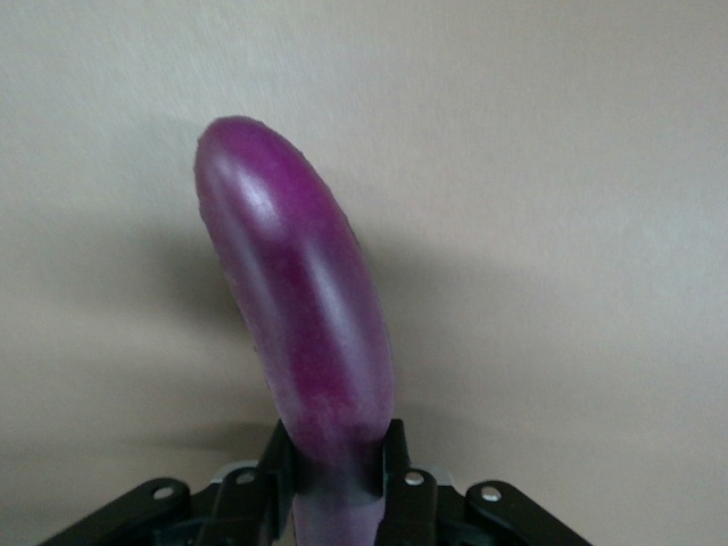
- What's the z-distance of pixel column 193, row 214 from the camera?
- 145 mm.
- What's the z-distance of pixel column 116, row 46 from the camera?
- 131 mm.
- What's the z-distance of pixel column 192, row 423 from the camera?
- 158 mm.
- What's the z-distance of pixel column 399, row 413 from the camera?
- 171 mm.
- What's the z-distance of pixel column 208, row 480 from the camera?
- 165 mm.
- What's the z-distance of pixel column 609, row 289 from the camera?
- 183 mm.
